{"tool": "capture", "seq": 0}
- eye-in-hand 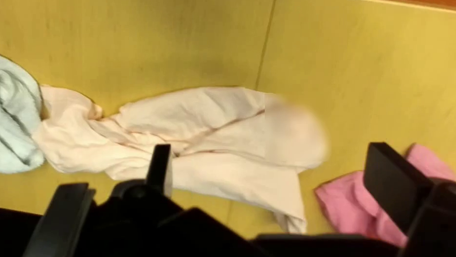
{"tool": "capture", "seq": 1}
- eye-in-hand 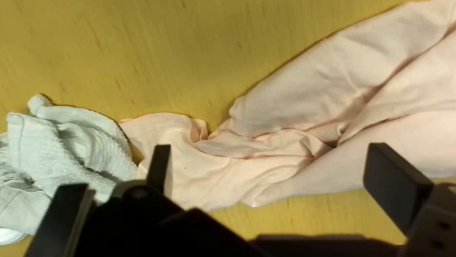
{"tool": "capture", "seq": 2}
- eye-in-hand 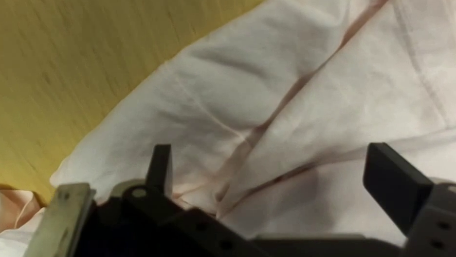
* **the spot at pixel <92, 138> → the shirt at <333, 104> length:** 14.2cm
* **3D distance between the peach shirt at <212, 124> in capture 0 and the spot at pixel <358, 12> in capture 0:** 23.1cm
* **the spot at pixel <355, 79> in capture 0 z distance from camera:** 47.5cm
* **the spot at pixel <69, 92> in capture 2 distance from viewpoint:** 21.6cm
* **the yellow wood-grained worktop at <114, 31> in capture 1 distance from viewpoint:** 33.1cm
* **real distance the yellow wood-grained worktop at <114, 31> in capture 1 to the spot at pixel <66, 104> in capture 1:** 10.6cm
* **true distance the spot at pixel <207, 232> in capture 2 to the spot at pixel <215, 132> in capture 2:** 12.8cm
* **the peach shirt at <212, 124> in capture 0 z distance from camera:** 50.1cm
